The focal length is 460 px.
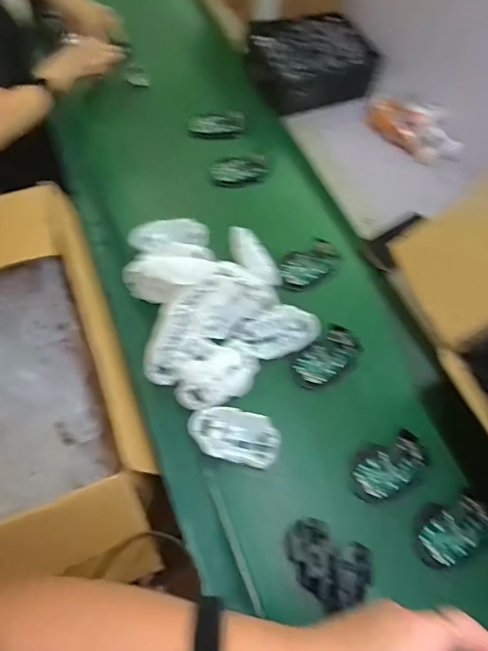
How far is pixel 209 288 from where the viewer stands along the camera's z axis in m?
0.687

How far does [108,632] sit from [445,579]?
46.2 centimetres

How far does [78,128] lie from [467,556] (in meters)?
0.971

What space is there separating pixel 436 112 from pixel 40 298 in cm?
82.0

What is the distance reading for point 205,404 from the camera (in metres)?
0.618

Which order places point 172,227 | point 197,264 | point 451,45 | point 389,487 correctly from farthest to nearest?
point 451,45, point 172,227, point 197,264, point 389,487

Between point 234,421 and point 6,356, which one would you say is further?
point 6,356

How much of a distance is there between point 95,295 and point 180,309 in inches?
5.07

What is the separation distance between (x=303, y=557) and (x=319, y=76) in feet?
2.811

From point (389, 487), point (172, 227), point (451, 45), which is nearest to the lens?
point (389, 487)

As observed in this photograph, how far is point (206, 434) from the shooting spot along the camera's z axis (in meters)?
0.605

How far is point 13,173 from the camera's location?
1168 millimetres

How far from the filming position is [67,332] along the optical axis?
0.807m

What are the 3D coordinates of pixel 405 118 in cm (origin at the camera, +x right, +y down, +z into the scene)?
(31.5, -40.4, 90.6)

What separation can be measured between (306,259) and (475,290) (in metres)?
0.264

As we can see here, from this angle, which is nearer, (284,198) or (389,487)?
(389,487)

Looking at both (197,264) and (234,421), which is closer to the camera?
(234,421)

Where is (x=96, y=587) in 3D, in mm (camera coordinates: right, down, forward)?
(-91, 162, 288)

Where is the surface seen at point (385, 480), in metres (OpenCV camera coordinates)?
(0.186, 0.204, 0.611)

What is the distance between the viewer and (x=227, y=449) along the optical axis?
0.605 metres

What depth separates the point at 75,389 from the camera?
0.789 m

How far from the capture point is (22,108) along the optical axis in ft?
2.692

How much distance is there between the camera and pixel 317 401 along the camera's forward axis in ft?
2.283
